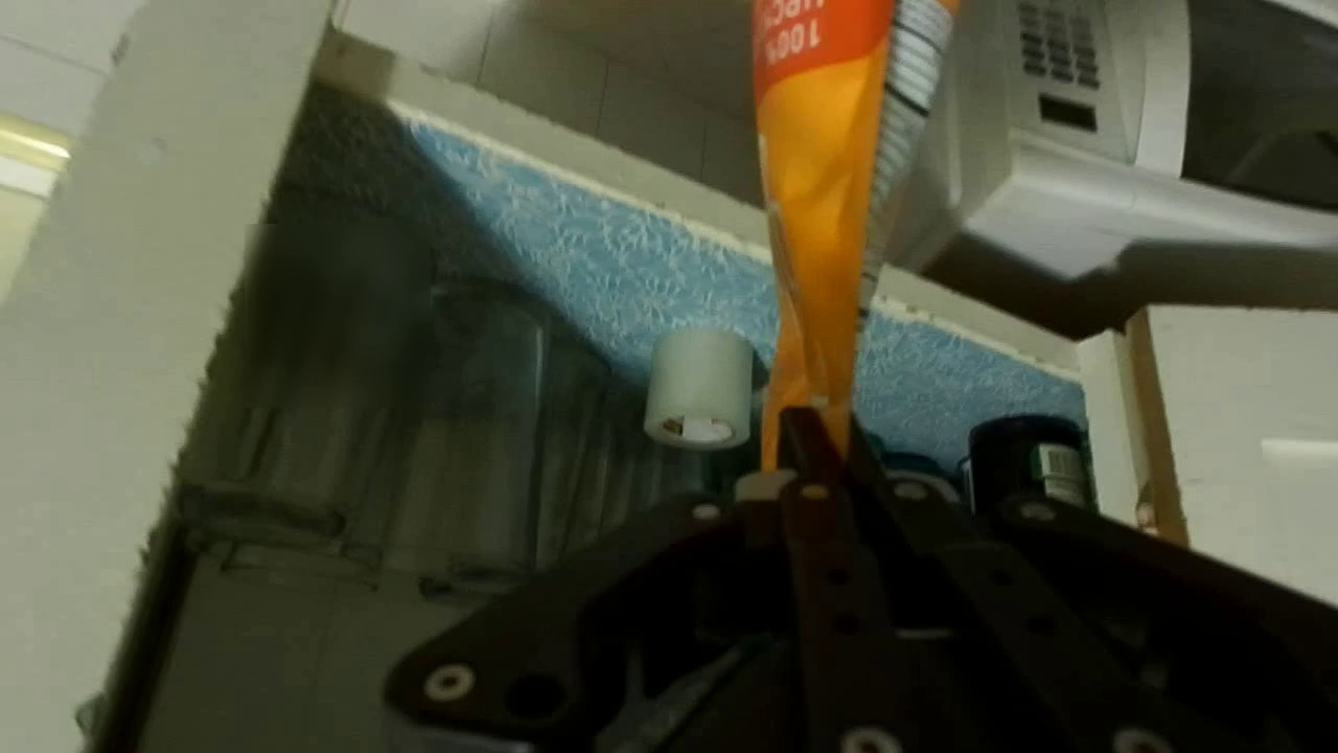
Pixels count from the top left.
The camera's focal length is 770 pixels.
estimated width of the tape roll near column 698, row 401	0.055 meters
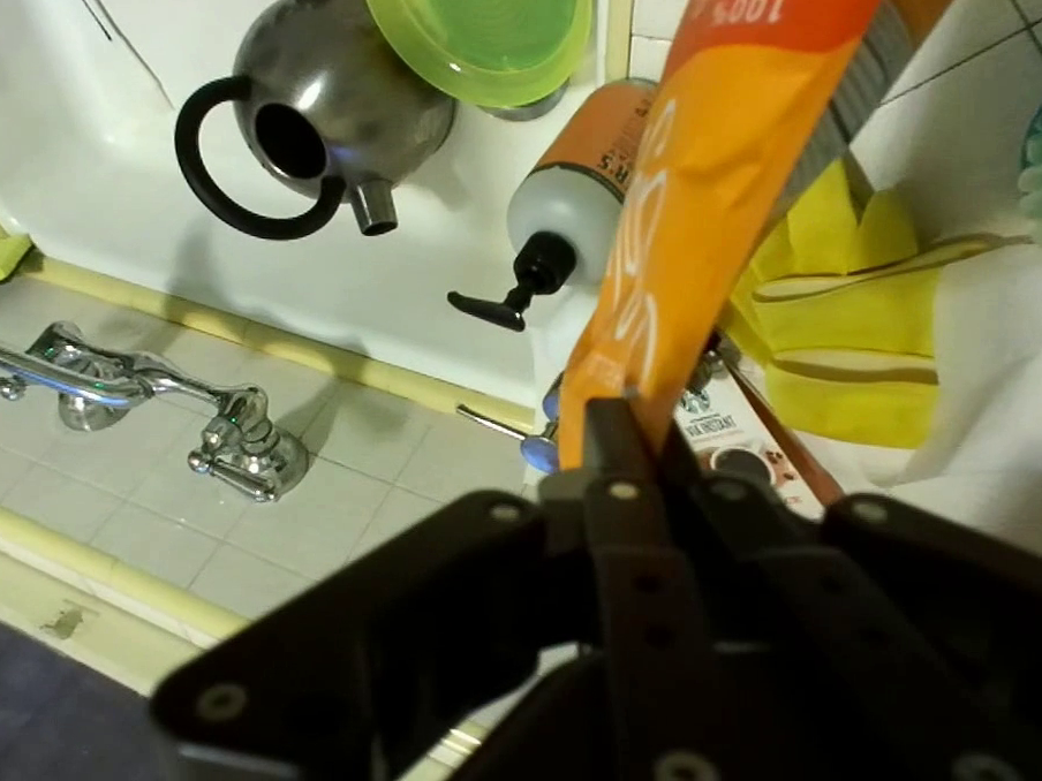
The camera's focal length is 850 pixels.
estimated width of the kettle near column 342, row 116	0.199 meters
